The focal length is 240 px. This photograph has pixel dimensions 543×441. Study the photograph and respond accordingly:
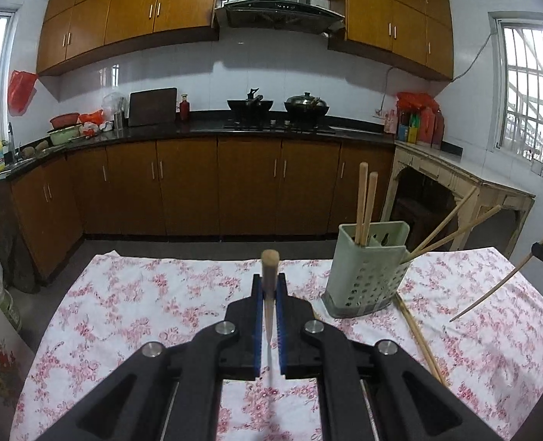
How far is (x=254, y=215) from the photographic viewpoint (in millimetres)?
1572

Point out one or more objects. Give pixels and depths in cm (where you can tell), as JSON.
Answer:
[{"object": "wooden chopstick", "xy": [270, 264]}, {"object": "floral tablecloth", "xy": [134, 311], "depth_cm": 32.1}, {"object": "pale green perforated holder", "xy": [366, 276], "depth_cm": 31.2}, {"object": "dark counter", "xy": [192, 129], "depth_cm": 131.2}]

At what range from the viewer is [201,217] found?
1.528m

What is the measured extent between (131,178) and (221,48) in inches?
47.69

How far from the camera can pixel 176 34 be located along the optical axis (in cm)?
117.2

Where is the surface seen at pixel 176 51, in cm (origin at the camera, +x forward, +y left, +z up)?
(143.3, 76.0, 136.3)

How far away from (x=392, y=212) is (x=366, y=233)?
1461 millimetres

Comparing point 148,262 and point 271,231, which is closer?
point 148,262

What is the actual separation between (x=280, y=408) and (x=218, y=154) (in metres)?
1.325

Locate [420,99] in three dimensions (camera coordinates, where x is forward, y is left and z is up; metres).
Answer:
(1.621, -1.337, 1.092)

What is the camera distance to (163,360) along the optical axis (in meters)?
0.060

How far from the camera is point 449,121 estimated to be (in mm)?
1565

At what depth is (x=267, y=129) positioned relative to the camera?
136.1 cm

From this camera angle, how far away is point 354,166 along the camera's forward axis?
4.837ft

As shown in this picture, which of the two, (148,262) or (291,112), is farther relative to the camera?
(291,112)

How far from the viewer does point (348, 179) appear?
151.8 cm

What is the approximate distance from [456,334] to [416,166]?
1153 millimetres
